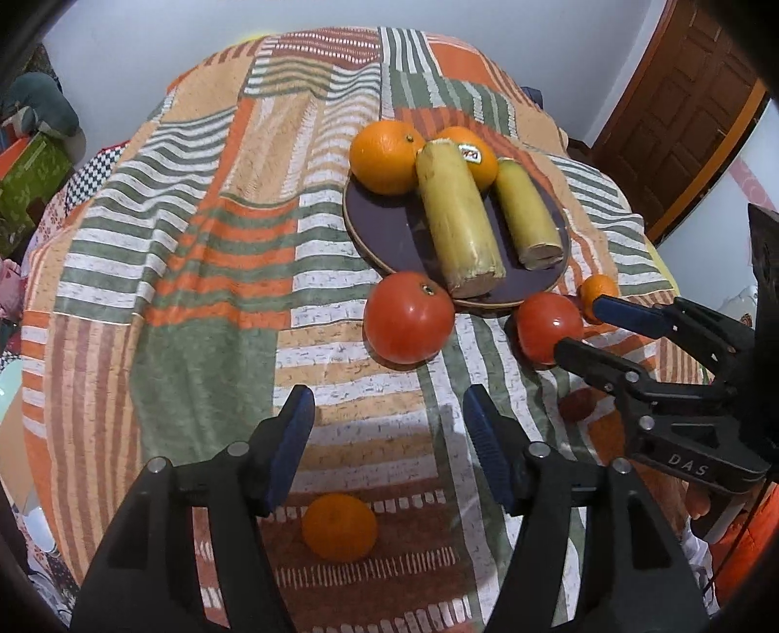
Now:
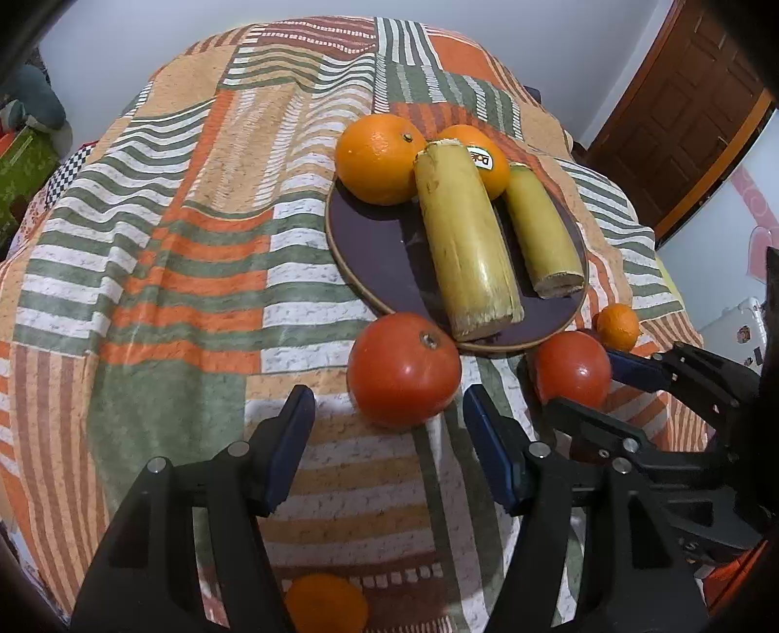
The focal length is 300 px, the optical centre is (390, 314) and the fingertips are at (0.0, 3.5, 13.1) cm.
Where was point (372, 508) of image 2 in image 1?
[383, 434]
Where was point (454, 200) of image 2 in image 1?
[446, 185]
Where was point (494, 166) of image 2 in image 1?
[483, 160]
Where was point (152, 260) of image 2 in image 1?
[191, 241]
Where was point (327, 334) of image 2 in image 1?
[346, 295]
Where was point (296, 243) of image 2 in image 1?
[319, 225]
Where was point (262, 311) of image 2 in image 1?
[291, 279]
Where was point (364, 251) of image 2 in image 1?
[376, 231]
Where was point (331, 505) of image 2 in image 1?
[348, 432]
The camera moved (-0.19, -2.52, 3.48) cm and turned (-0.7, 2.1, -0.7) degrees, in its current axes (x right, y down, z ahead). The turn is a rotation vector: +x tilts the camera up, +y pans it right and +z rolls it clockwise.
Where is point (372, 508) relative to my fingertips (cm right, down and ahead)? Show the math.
Same point in image 1: (383, 434)
Lens distortion: too large to triangulate
Depth ≈ 11.3 cm
Right of the camera ≈ -0.8 cm
Down from the camera ≈ 8.6 cm
From the fingertips = (right, down, depth) - fingertips = (-0.8, 8.6, 11.3) - (0.0, 3.5, 13.1) = (-0.8, 5.1, -1.8) cm
Between the fingers? no
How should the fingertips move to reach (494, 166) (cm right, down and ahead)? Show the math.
Same point in image 1: (483, 160)
Lens distortion: large, but it mostly cancels out here
Corrected for the turn = (483, 160) rotated by (0.7, -2.1, 0.7) degrees = (474, 158)
Shift in x = 474 - 494 = -20 px
Pixels from centre = 474 - 390 = 84 px
Depth = (focal length * move right - pixels from centre * move ahead) / shift = (300 * (-0.19) - 84 * 3.48) / (-20) = (-57 - 292.32) / (-20) = -349.32 / (-20) = 17.5 cm
Right of the camera ≈ 6.9 cm
Down from the camera ≈ -10.0 cm
From the fingertips = (right, down, depth) - fingertips = (6.9, -10.0, 17.5) - (0.0, 3.5, 13.1) = (6.9, -13.5, 4.4) cm
Between the fingers? no
